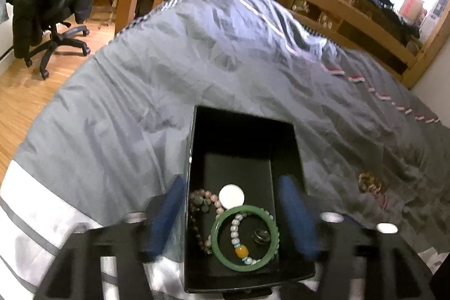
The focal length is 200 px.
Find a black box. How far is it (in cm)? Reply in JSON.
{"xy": [246, 151], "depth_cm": 26.2}
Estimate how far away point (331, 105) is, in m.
0.373
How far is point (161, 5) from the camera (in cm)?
54.9
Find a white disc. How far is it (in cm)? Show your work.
Location: (230, 195)
Opposite edges: (218, 199), (243, 192)
Size in the image = sqrt((243 - 218)^2 + (199 - 192)^2) = 26 px
Real size: about 3.1 cm
Distance = focal length * real size / size in the image = 200 * 3.1 / 26 = 23.8 cm
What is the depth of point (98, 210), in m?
0.141
